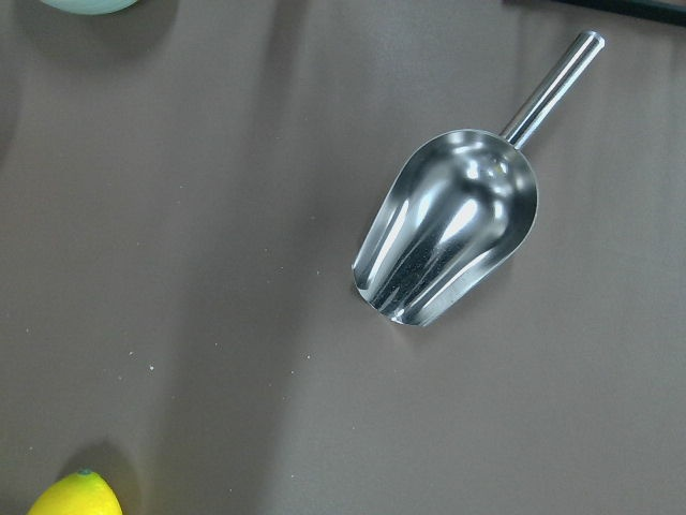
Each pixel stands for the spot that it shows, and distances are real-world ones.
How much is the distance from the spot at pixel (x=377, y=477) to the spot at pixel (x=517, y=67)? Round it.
~13 in
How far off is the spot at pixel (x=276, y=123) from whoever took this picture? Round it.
~15 in
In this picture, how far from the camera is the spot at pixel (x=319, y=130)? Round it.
~15 in
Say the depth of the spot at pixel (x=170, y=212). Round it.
~15 in
